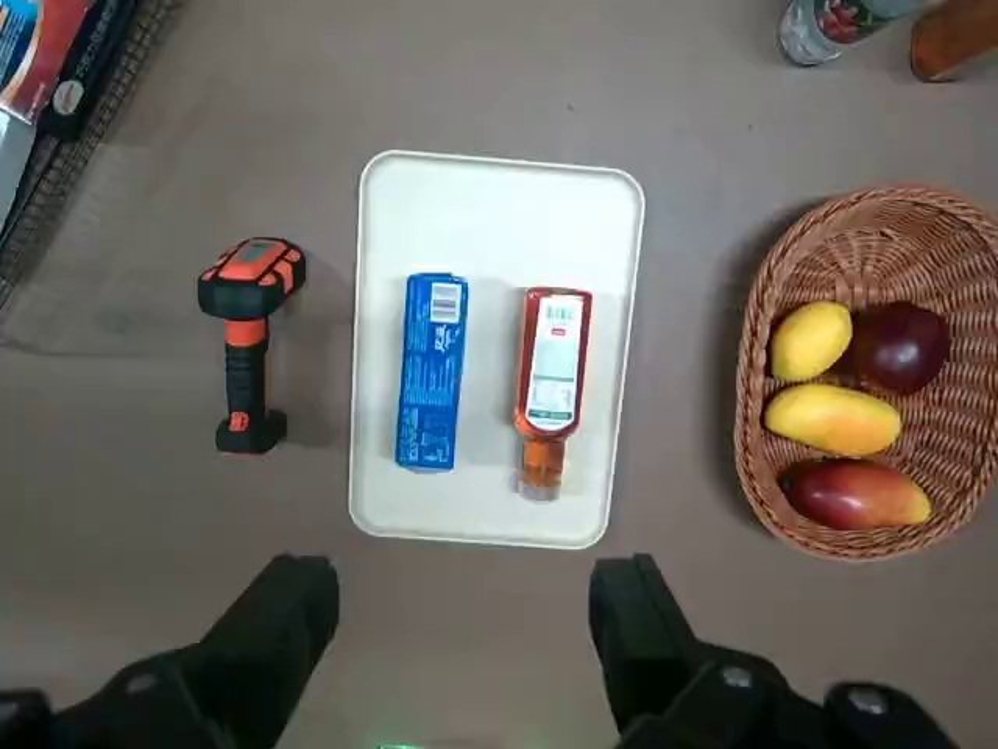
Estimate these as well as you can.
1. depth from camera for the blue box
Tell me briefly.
It's about 52.7 centimeters away.
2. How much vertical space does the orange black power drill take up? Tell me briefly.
I'd say 9.6 centimeters.
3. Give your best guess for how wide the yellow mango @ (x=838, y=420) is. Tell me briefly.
Just about 6.1 centimeters.
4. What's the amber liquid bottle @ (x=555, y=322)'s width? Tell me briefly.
Looks like 5.7 centimeters.
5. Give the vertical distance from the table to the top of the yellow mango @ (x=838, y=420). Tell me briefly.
It reaches 5.5 centimeters.
